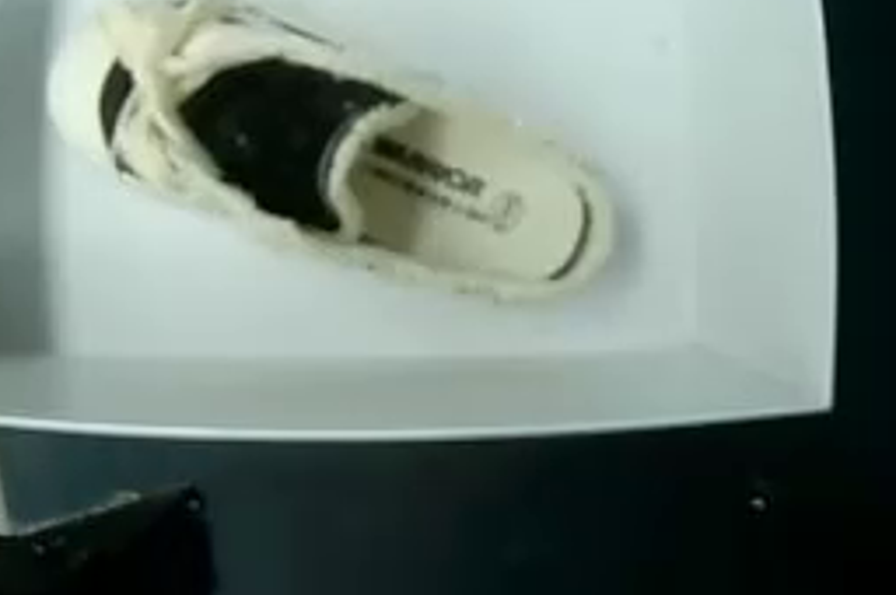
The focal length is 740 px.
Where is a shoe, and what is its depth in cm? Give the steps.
Location: (215, 103)
Edges: (290, 246), (374, 65)
Apparent size = √((374 − 290)² + (246 − 65)²) = 200 px
True size ≈ 7.6 cm
Depth = focal length × true size ÷ apparent size = 740 × 7.6 ÷ 200 = 28.1 cm
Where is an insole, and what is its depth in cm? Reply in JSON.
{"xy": [456, 190], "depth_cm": 31.3}
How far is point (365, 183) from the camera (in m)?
0.315
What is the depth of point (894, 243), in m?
0.348
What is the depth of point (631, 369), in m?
0.294
